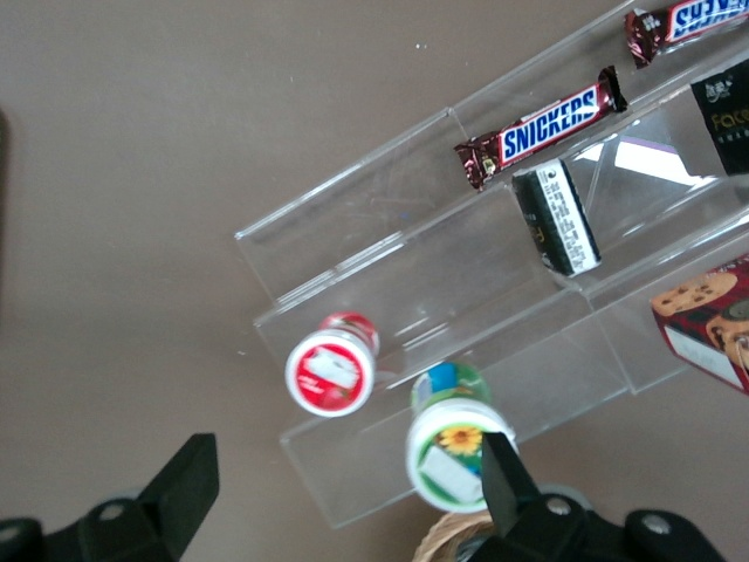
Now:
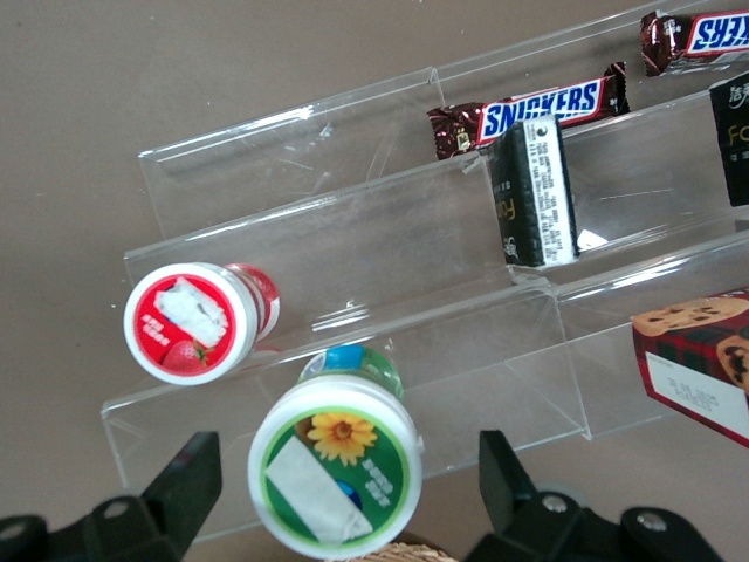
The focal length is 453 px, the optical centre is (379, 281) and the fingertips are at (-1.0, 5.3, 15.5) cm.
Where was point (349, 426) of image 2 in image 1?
[464, 433]
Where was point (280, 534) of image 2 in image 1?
[437, 503]
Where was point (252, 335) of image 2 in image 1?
[374, 373]
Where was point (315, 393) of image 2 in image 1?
[437, 417]
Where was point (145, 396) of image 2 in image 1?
[311, 426]
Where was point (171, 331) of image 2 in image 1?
[321, 384]
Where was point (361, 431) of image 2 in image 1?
[472, 435]
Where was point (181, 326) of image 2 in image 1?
[328, 378]
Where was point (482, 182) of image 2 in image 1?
[512, 203]
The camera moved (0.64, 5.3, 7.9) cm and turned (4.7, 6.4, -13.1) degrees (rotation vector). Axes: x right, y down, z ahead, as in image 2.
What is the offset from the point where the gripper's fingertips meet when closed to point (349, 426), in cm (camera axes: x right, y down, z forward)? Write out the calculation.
In image 1: (464, 433)
Lens distortion: small
Without the rotation = (464, 433) rotated by (-4.7, -6.4, 13.1) degrees = (373, 484)
Parallax in y = 484 - 426 = 58 px
Pixels from centre = 484 - 281 = 203 px
Depth = (focal length · move down - pixels from centre · move ahead) / parallax = (453 · 5.3 - 203 · 7.9) / 58 = (2400.9 - 1603.7) / 58 = 797.2 / 58 = 13.7 cm
Right of the camera = (x - centre x) · depth / focal length = (349 - 379) · 13.7 / 453 = -0.9 cm
Down from the camera = (y - centre y) · depth / focal length = (426 - 281) · 13.7 / 453 = 4.4 cm
Offset = (right, down, depth) - fingertips = (-0.9, 4.4, 13.7) - (-1.0, 5.3, 15.5) = (0.1, -0.9, -1.8) cm
Between the fingers? maybe
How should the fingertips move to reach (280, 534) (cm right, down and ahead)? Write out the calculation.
In image 1: (437, 503)
Lens distortion: small
Without the rotation = (437, 503) rotated by (-4.7, -6.4, 13.1) degrees = (330, 552)
Parallax in x = 330 - 280 = 50 px
Pixels from centre = 330 - 379 = -49 px
Depth = (focal length · move right - pixels from centre · move ahead) / parallax = (453 · 0.64 - (-49) · 7.9) / 50 = (289.92 - (-387.1)) / 50 = 677.02 / 50 = 13.5 cm
Right of the camera = (x - centre x) · depth / focal length = (280 - 379) · 13.5 / 453 = -3.0 cm
Down from the camera = (y - centre y) · depth / focal length = (534 - 281) · 13.5 / 453 = 7.5 cm
Offset = (right, down, depth) - fingertips = (-3.0, 7.5, 13.5) - (-1.0, 5.3, 15.5) = (-2.0, 2.2, -2.0) cm
Between the fingers? no
